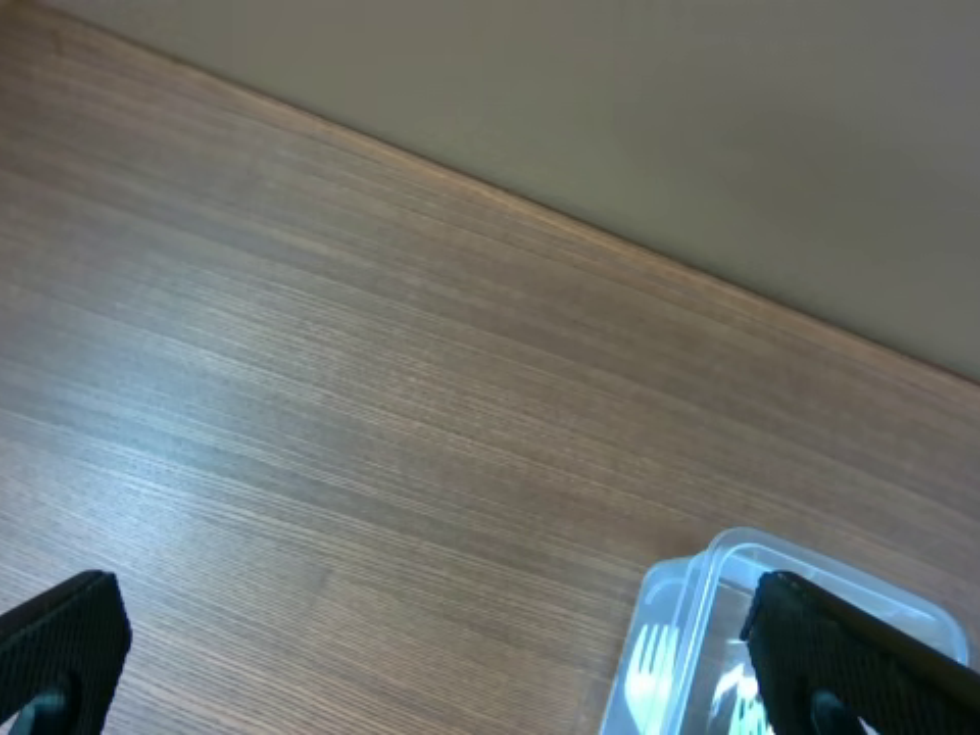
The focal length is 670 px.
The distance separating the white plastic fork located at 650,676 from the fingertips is 13.8 inches.
